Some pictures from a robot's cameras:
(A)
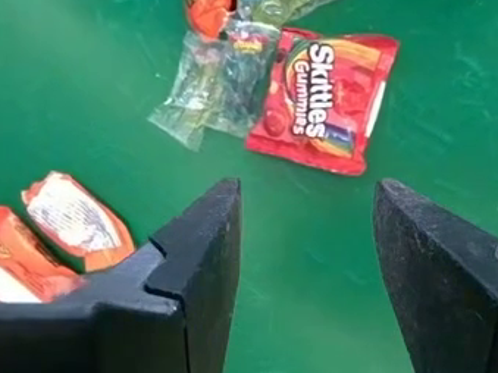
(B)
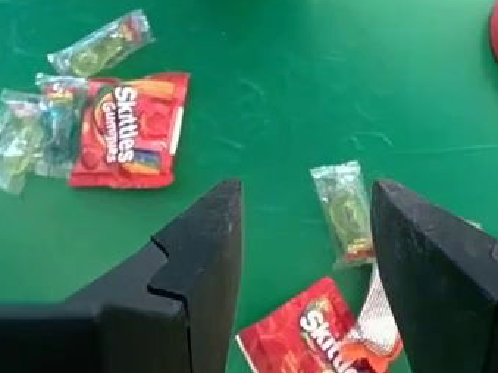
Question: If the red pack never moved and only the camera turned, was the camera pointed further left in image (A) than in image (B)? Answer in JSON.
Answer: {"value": "yes"}

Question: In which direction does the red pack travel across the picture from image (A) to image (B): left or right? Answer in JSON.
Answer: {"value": "left"}

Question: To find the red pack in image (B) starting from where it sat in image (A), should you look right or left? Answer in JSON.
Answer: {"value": "left"}

